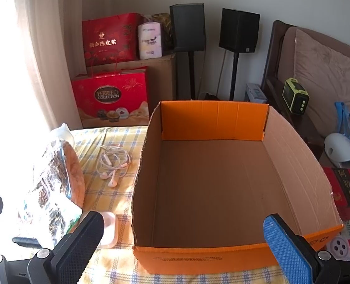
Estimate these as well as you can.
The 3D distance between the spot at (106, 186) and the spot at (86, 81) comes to 20.8 inches.
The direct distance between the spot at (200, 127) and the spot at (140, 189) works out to 8.9 inches.
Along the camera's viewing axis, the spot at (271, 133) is 14.8 inches out.
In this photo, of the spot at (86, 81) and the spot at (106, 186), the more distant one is the spot at (86, 81).
